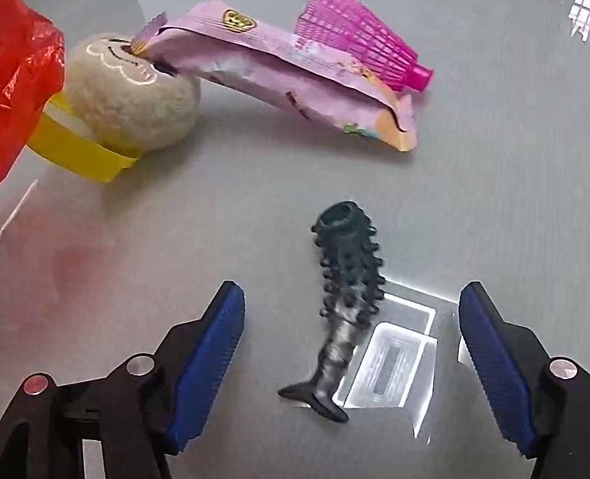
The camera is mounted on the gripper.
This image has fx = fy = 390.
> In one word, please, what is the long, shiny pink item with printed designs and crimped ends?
Wrapper
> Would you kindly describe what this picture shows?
A gripper's two fingers are on either side of a dark, bumpy object with a tail-like end on a grey surface, with a pink wrapper, a fuzzy round item and other colourful things nearby.
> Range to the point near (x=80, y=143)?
128 mm
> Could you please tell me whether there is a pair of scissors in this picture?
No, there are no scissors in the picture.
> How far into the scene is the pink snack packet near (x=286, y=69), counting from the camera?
138 mm
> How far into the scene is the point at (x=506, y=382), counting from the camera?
74 mm
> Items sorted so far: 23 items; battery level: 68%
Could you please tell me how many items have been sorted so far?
So far, 23 items have been sorted.
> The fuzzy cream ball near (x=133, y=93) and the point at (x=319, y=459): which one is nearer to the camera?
the point at (x=319, y=459)
